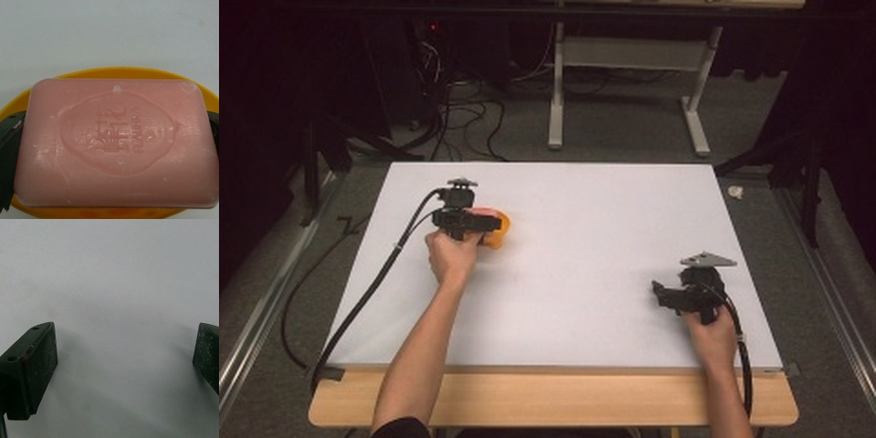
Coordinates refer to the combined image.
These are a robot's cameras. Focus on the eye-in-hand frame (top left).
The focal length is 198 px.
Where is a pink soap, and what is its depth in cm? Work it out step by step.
Pixel: (116, 141)
Endpoints: (21, 142), (215, 144)
Span in the image = √((215 - 21)² + (144 - 142)²) = 194 px
Actual span ≈ 7.4 cm
Depth = focal length × actual span / span in the image = 198 × 7.4 / 194 = 7.6 cm
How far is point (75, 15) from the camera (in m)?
0.192
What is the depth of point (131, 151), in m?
0.070
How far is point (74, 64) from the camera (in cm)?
17.2
